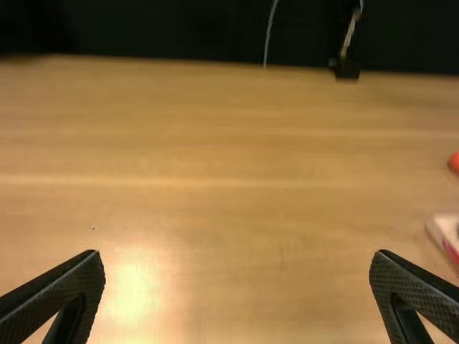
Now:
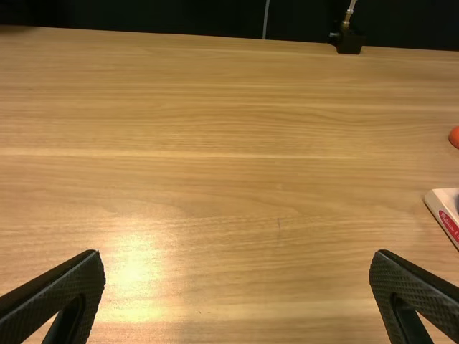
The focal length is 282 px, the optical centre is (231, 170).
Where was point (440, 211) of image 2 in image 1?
[442, 239]
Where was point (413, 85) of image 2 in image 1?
[409, 113]
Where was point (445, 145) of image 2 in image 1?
[444, 172]
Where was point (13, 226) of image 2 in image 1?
[16, 255]
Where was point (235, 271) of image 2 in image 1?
[238, 302]
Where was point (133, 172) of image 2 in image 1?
[137, 199]
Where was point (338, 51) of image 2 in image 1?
[337, 81]
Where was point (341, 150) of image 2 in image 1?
[342, 178]
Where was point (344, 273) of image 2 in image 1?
[349, 304]
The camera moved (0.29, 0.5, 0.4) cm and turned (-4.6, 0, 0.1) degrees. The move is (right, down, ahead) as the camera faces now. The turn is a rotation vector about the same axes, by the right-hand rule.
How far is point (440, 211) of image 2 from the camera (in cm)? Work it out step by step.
Same point in image 1: (442, 239)
Lens distortion: small
Corrected for the turn = (442, 239) rotated by (4.6, 0, -0.1) degrees = (439, 215)
Disparity in y = 215 - 211 = 4 px, too small to triangulate
Estimated depth: about 26.0 cm
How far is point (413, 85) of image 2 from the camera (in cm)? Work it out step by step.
Same point in image 1: (409, 113)
Lens distortion: small
Corrected for the turn = (409, 113) rotated by (4.6, 0, -0.1) degrees = (412, 89)
Disparity in y = 89 - 85 = 4 px, too small to triangulate
Estimated depth: about 47.0 cm
